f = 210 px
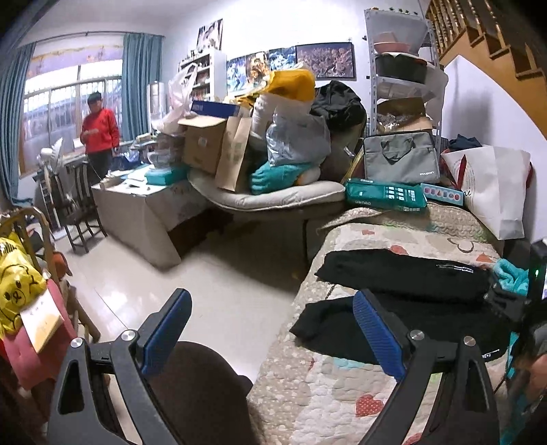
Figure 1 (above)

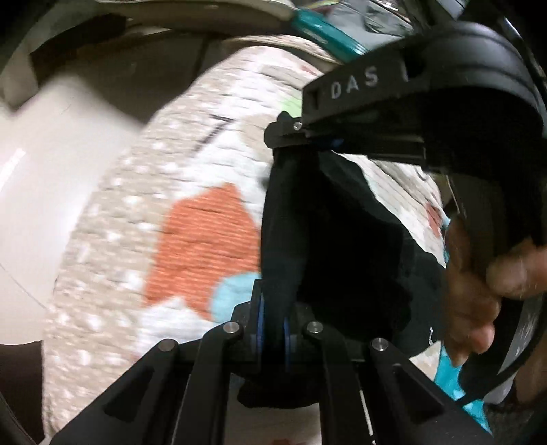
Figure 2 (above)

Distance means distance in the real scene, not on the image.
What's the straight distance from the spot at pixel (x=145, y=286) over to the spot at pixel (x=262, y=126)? around 17.9 centimeters
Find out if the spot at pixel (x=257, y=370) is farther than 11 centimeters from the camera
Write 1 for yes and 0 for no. 0
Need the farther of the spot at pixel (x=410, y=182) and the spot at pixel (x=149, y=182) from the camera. the spot at pixel (x=410, y=182)
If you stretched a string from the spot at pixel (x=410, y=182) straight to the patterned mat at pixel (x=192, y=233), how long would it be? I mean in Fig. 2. around 39.9 centimeters
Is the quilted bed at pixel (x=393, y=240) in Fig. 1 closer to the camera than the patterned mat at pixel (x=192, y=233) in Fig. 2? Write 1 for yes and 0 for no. 0
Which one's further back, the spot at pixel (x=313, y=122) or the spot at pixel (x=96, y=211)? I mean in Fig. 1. the spot at pixel (x=96, y=211)
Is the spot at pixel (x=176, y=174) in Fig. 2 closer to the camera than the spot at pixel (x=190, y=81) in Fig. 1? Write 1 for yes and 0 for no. 1
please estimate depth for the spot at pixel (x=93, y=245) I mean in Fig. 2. around 11.3 centimeters
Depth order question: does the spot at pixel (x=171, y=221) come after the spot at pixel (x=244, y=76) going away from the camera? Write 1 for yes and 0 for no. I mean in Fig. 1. 0
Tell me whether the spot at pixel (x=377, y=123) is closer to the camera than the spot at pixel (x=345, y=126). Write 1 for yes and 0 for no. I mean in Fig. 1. 1
